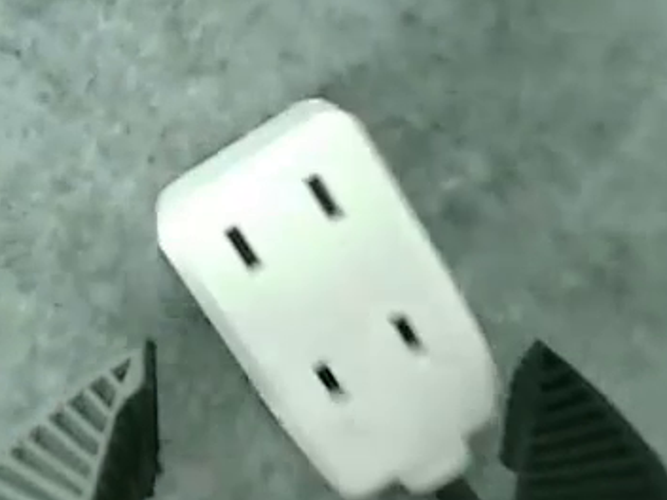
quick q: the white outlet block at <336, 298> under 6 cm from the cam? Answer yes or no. no
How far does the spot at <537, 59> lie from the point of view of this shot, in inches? Somewhere near 5.3 in.
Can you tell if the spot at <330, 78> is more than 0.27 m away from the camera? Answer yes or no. no
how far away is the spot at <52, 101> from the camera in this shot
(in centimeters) 11.5 cm, roughly.
